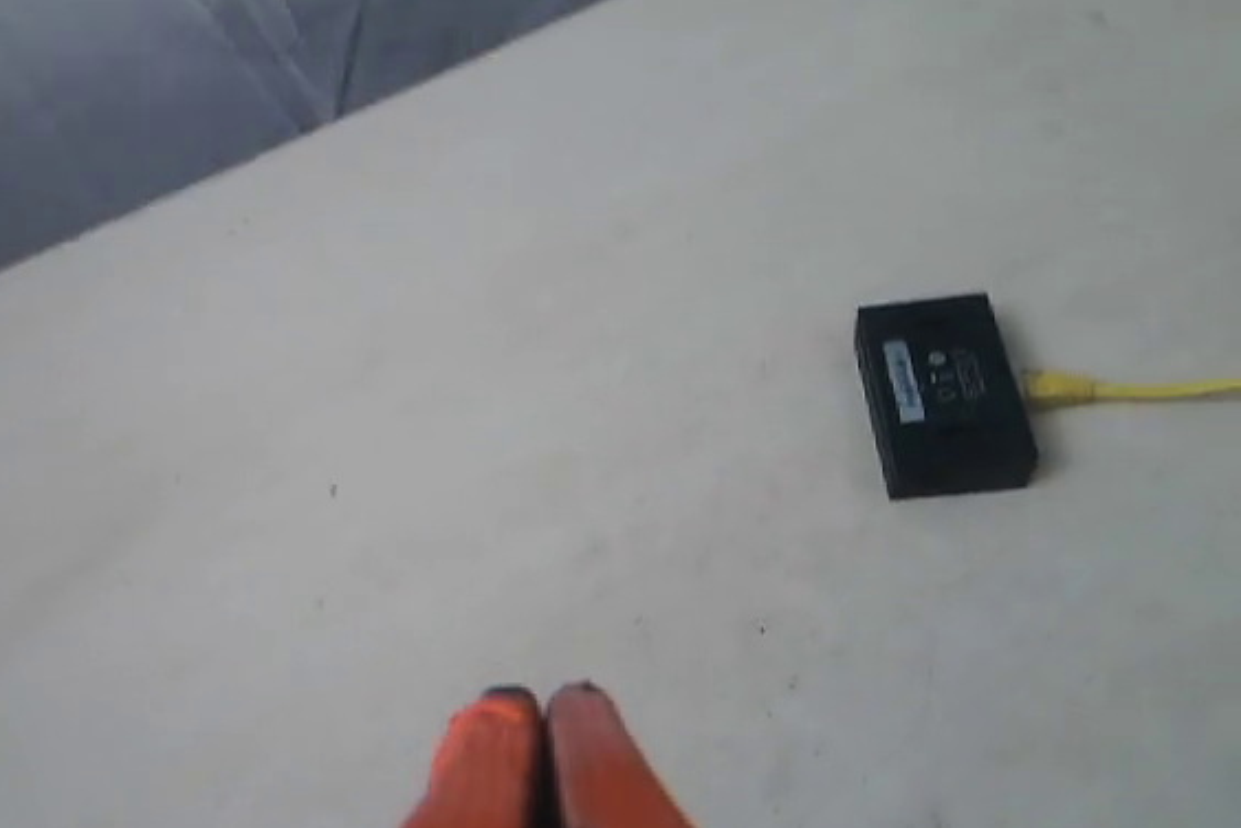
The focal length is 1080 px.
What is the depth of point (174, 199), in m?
0.615
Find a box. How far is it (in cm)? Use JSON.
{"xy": [945, 393], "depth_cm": 43.3}
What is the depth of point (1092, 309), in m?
0.472
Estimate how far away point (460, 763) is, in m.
0.097
